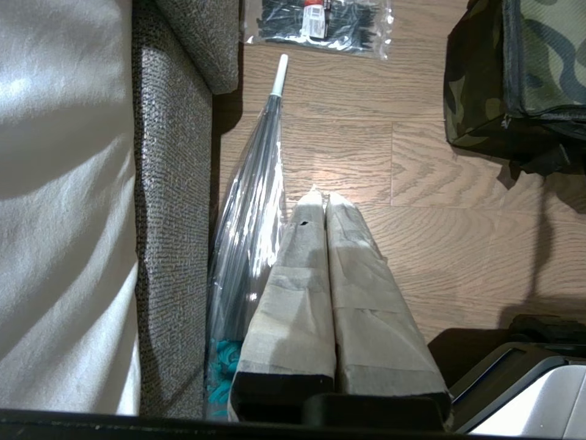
what depth is the sheet at 3,201 at
(in m) Answer in JSON. Answer: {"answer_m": 0.158}
From where this photo was taken, how far away is the surface at 582,274 (m)? Answer in JSON. Answer: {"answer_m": 0.604}
Which is further into the scene, the surface at 211,36 or the surface at 160,73? Answer in JSON. Answer: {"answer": "surface at 211,36"}
If I drew a straight line from the surface at 34,192 to the sheet at 3,201, how long would it be (m)? Answer in JSON. Answer: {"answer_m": 0.018}
